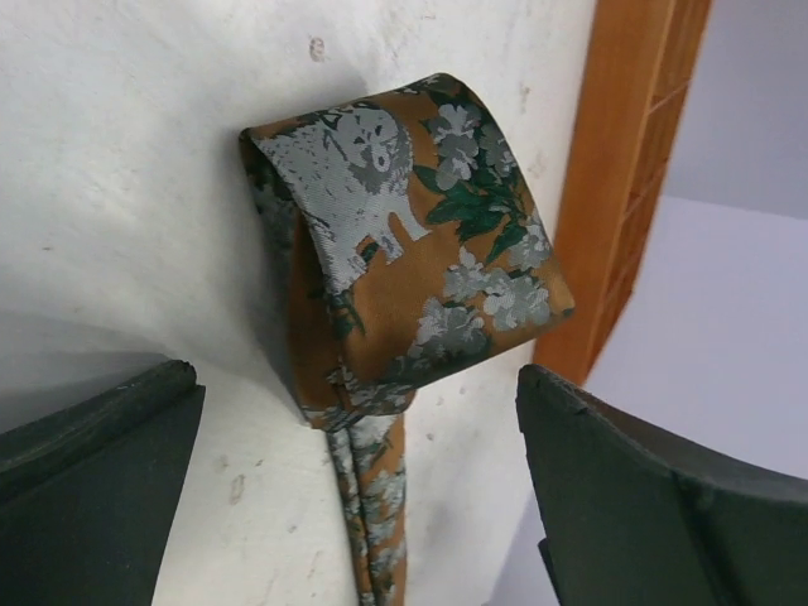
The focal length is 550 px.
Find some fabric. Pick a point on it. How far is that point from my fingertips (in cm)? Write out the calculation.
Where the fingertips would meet: at (352, 372), depth ≈ 14.9 cm
Fabric: at (424, 287), depth ≈ 14.7 cm
Forward = object depth − fingertip depth = 14.7 − 14.9 = -0.2 cm
Right of the fingertips ≈ 1.9 cm
Down from the fingertips ≈ -2.3 cm
Straight-line distance = √(forward² + right² + down²) = √((-0.2)² + 1.9² + (-2.3)²) = 3.0 cm
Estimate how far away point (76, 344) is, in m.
0.12
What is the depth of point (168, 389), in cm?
12.8
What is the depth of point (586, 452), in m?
0.10
